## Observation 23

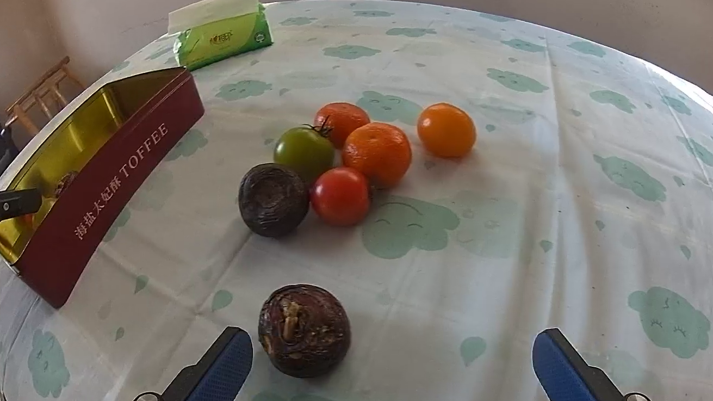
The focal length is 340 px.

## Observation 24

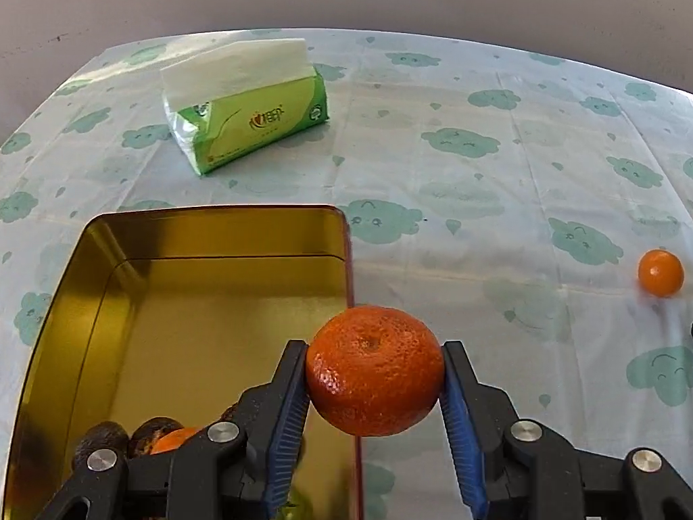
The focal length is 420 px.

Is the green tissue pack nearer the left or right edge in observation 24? left
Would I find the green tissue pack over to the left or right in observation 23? left
